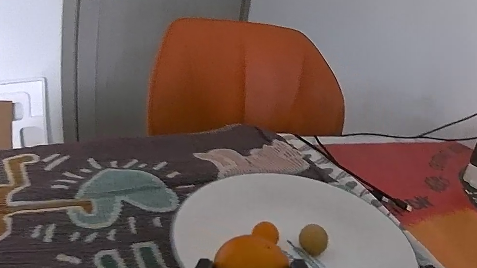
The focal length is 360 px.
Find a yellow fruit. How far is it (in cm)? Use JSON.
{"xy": [312, 238], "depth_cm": 31.7}
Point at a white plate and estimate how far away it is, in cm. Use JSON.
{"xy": [369, 253], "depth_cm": 31.7}
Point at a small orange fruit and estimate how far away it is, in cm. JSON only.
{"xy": [251, 266], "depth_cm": 13.1}
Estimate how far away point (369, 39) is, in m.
1.045
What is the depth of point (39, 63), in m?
1.329
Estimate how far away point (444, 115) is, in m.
0.854
